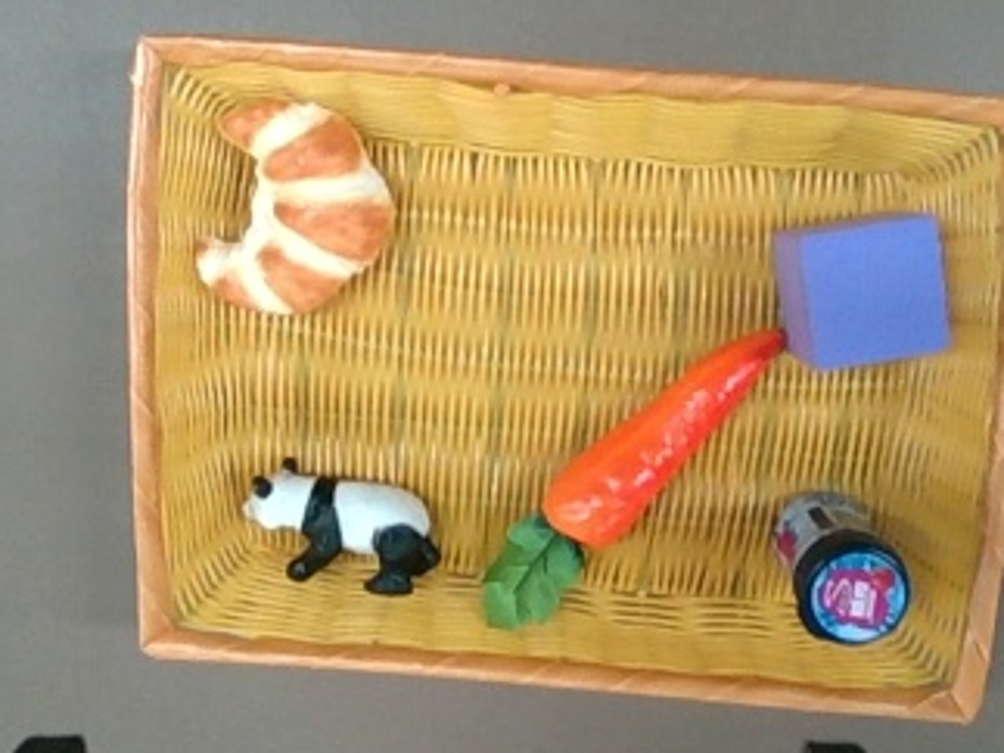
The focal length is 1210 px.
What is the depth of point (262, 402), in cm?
60.2
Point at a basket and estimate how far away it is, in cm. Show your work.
Location: (589, 213)
Edge pixels: (545, 683), (591, 69)
Apparent span = sqrt((591 - 545)**2 + (683 - 69)**2) = 616 px
True span ~ 27.8 cm
Distance = focal length * true span / apparent span = 1210 * 27.8 / 616 = 54.6 cm
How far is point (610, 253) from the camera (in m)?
0.59
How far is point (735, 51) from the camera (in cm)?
57.9
